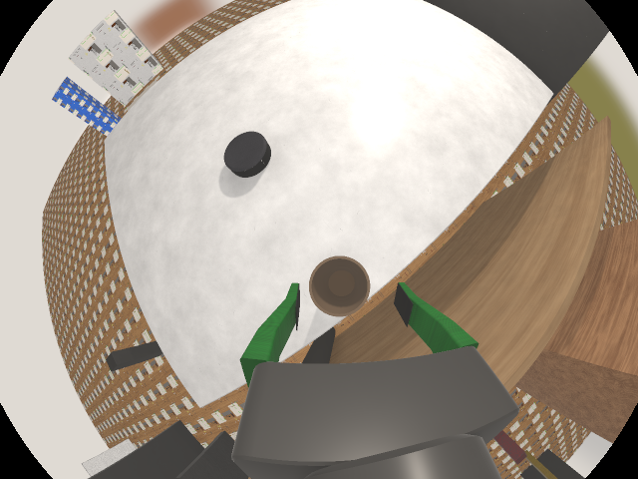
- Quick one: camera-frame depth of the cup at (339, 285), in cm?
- 32.9 centimeters
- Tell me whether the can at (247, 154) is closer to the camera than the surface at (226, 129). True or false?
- true
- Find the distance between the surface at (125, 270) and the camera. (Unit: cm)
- 141.3 centimeters
